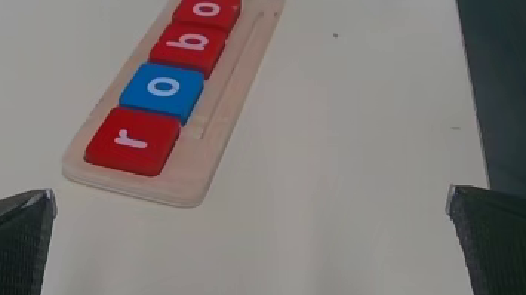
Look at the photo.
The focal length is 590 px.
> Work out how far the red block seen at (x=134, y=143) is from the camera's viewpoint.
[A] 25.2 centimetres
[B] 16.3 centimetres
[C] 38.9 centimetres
A
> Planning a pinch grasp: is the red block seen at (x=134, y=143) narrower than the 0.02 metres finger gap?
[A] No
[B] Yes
A
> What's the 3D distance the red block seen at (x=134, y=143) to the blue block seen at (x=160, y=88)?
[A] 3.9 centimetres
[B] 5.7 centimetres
A
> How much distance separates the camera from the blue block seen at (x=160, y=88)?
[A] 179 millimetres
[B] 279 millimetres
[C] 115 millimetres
B
